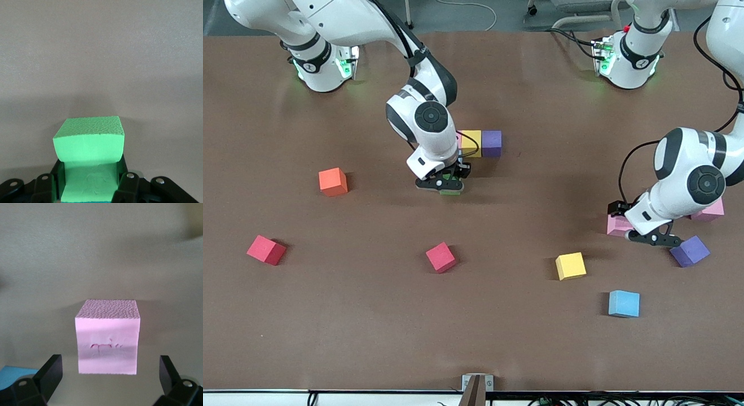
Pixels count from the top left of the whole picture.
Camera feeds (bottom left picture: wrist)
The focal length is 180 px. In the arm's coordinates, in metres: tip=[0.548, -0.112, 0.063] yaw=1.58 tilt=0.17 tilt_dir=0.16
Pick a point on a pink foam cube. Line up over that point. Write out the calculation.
Pink foam cube: pixel (107, 335)
Spot straight below the gripper: (110, 359)
Error right in the picture ≈ -0.003 m
Error up in the picture ≈ 0.025 m
Picture right, in the arm's axes = (cos(yaw), sin(yaw)) = (cos(1.58), sin(1.58)) = (-0.009, 1.000)
Picture up, in the arm's axes = (-sin(yaw), cos(yaw)) = (-1.000, -0.009)
Move = error right × picture right + error up × picture up = -0.003 × (-0.009, 1.000) + 0.025 × (-1.000, -0.009) = (-0.025, -0.003) m
New position = tip + move = (0.548, -0.112) + (-0.025, -0.003) = (0.523, -0.115) m
Distance to move = √((-0.025)² + (-0.003)²) = 0.025 m
Lined up to begin with (within 0.02 m)? 0.025 ≥ 0.02, so no
